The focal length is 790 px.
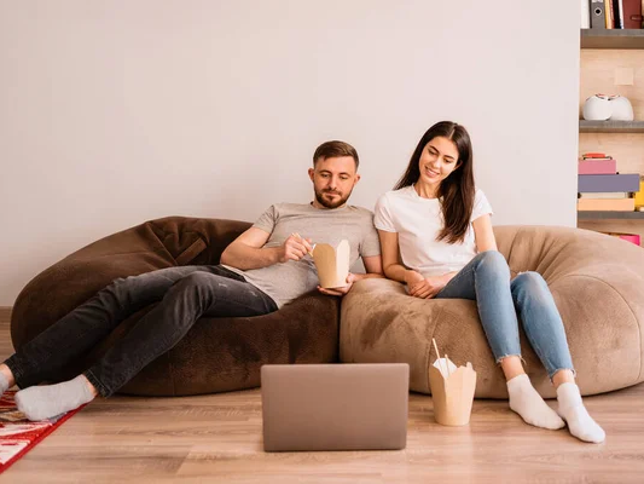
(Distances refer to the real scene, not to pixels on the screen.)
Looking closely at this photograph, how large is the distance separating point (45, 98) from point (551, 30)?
2.44 metres

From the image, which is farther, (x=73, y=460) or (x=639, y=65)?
(x=639, y=65)

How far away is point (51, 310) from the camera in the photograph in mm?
2646

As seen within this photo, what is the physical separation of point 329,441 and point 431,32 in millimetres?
2410

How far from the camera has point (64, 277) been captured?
8.99 ft

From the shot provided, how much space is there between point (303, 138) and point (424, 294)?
137 cm

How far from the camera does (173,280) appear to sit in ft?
8.73

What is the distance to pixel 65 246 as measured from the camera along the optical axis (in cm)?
388

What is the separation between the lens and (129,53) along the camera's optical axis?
381cm

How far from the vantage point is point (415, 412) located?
232cm

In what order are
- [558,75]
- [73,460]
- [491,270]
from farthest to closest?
[558,75] > [491,270] > [73,460]

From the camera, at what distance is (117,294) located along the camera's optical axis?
2.50 metres

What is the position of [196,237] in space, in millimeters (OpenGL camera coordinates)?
(-539, 18, -3404)

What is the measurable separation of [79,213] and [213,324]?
1.62 m

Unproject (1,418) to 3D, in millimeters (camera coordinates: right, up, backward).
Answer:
(-884, -486, -2185)

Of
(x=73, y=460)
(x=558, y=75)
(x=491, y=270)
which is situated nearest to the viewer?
(x=73, y=460)

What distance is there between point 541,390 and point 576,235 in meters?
0.96

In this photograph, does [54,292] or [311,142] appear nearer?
[54,292]

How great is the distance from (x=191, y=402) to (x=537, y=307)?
108 centimetres

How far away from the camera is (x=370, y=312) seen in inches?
104

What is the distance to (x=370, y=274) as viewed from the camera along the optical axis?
3.00 meters

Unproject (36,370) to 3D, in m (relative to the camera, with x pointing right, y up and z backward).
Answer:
(-0.83, -0.37, -2.30)

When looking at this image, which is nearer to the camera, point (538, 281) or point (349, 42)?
point (538, 281)
